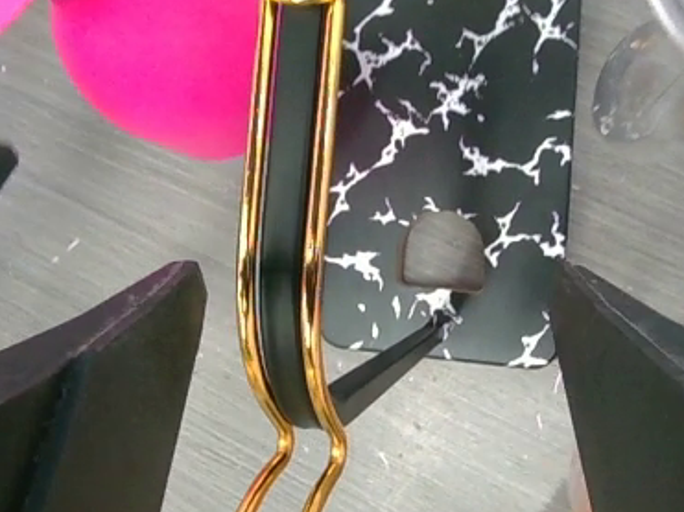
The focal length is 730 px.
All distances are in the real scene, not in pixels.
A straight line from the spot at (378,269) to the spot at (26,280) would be 0.25 meters long.
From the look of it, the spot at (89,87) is 0.26 meters from the camera.
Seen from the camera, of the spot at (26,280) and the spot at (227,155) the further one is the spot at (26,280).
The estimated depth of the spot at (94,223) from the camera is 0.49 meters.
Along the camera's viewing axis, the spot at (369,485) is 0.45 meters out.
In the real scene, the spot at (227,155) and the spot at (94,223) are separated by 0.21 meters, point to point.
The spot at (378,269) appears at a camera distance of 0.42 meters.
